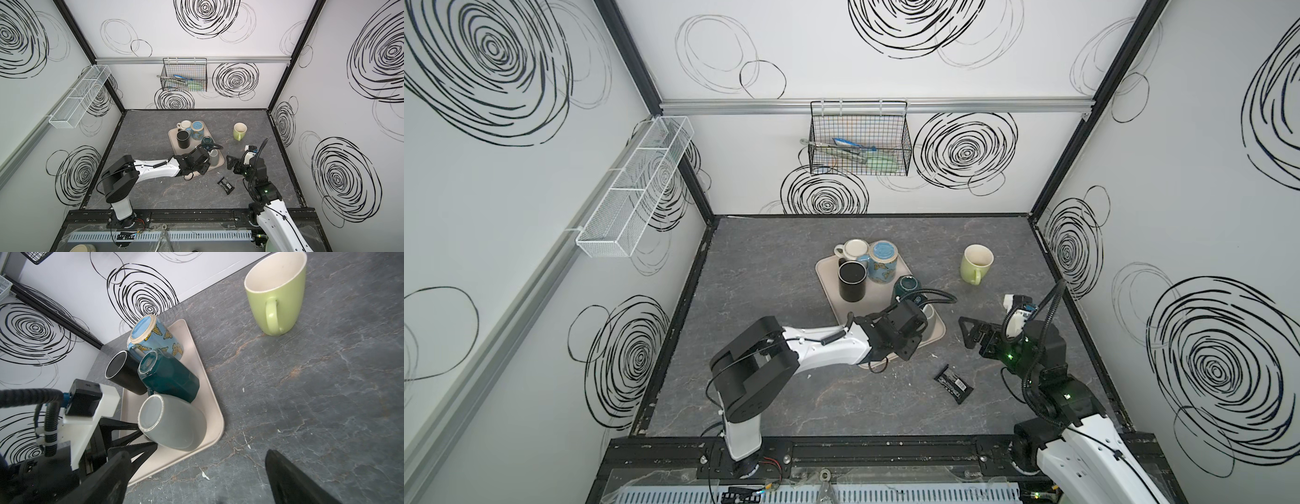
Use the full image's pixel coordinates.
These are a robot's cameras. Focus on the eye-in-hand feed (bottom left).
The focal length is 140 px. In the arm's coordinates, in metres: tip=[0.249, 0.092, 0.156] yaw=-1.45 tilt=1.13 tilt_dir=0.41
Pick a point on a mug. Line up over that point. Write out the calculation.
Mug: at (172, 422)
Going straight down, the gripper lands at: (249, 467)
Gap right in the image ~ -0.077 m
Gap up in the image ~ 0.052 m
Image right, in the arm's axes = (cos(yaw), sin(yaw)) = (cos(-1.45), sin(-1.45)) = (0.121, -0.993)
Image up, in the arm's axes = (-sin(yaw), cos(yaw)) = (0.993, 0.121)
Move = gap right * image right + gap up * image up = -0.077 * (0.121, -0.993) + 0.052 * (0.993, 0.121) = (0.042, 0.083) m
Goal = tip + move = (0.249, 0.092) + (0.042, 0.083) = (0.291, 0.175) m
Length of the move = sqrt(0.042**2 + 0.083**2) = 0.093 m
Lined up to begin with (within 0.02 m)? 0.093 >= 0.02, so no
